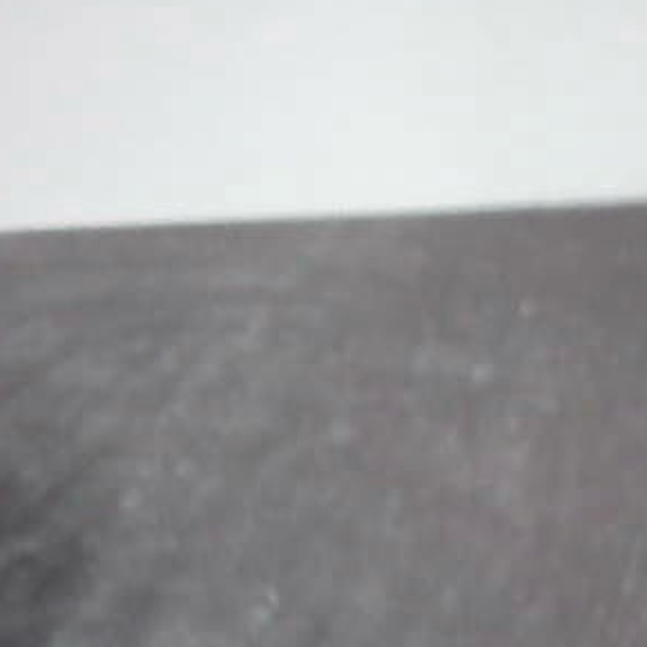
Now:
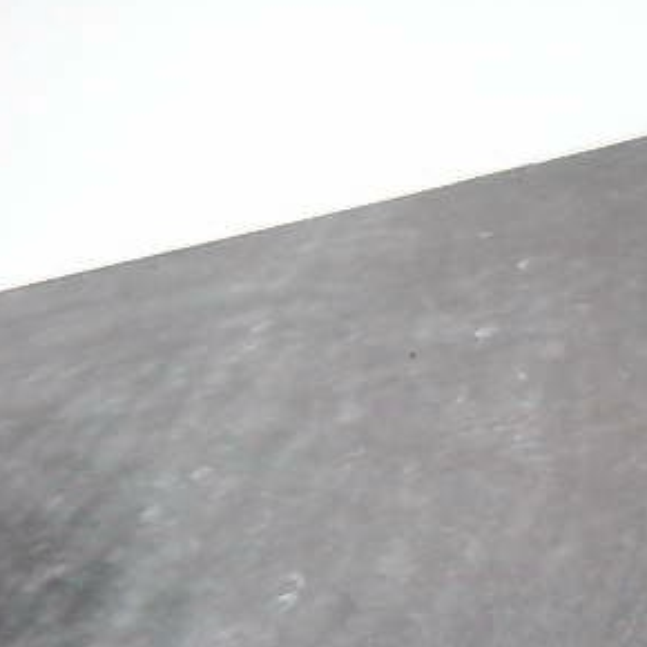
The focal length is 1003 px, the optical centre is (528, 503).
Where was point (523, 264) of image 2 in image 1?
[526, 309]
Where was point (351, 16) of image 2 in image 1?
[394, 34]
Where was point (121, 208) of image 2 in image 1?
[131, 175]
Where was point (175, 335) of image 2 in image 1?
[170, 317]
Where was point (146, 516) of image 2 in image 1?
[125, 504]
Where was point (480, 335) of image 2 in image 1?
[477, 375]
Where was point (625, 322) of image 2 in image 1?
[619, 389]
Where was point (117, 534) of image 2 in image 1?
[93, 518]
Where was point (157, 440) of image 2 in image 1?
[142, 425]
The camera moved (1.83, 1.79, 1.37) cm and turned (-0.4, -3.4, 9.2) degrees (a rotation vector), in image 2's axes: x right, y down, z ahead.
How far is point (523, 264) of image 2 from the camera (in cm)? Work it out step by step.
Match in image 1: (526, 309)
Lens distortion: small
Without the rotation = (526, 309) rotated by (0.4, 3.4, -9.2) degrees = (554, 300)
Shift in y = 300 - 264 = 36 px
Pixels from centre = 300 - 503 = -203 px
Depth = (focal length * move down - pixels from centre * move ahead) / shift = (1003 * 1.79 - (-203) * 1.37) / 36 = (1795.37 - (-278.11)) / 36 = 2073.48 / 36 = 57.6 cm
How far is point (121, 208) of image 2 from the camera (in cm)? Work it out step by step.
Match in image 1: (131, 175)
Lens distortion: small
Without the rotation = (131, 175) rotated by (0.4, 3.4, -9.2) degrees = (151, 236)
Shift in x = 151 - 121 = 30 px
Pixels from centre = 151 - 528 = -377 px
Depth = (focal length * move right - pixels from centre * move ahead) / shift = (1003 * 1.83 - (-377) * 1.37) / 30 = (1835.49 - (-516.49)) / 30 = 2351.98 / 30 = 78.4 cm
